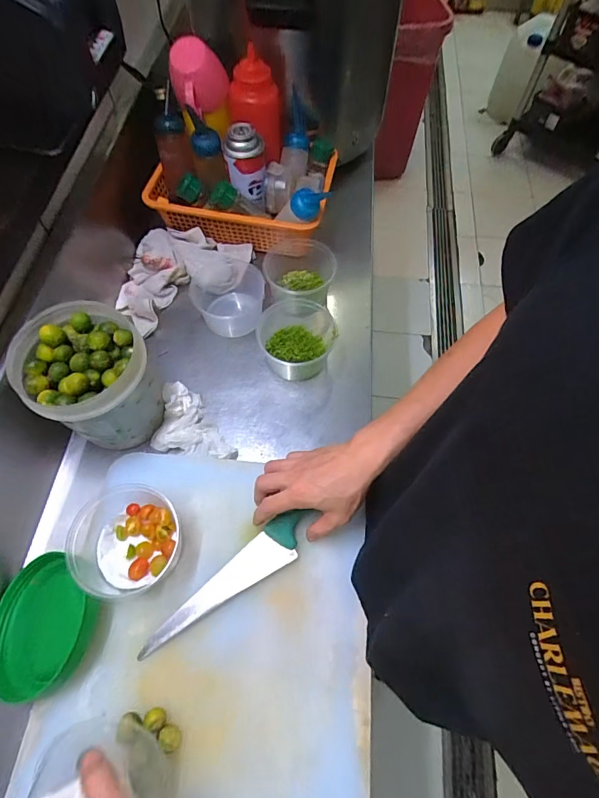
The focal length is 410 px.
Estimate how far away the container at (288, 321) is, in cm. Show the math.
Opposite edges: (295, 299), (295, 382)
Physical size ≈ 12.7 cm
Size in the image = 382 - 299 = 83 px
Distance from the camera = focal length × physical size / size in the image = 410 × 12.7 / 83 = 62.7 cm
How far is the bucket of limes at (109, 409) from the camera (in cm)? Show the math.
Opposite edges: (4, 373), (159, 373)
Physical size ≈ 19.7 cm
Size in the image = 159 - 4 = 155 px
Distance from the camera = focal length × physical size / size in the image = 410 × 19.7 / 155 = 52.1 cm
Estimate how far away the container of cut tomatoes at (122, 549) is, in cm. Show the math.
Opposite edges: (66, 541), (181, 541)
Physical size ≈ 13.0 cm
Size in the image = 181 - 66 = 115 px
Distance from the camera = focal length × physical size / size in the image = 410 × 13.0 / 115 = 46.3 cm
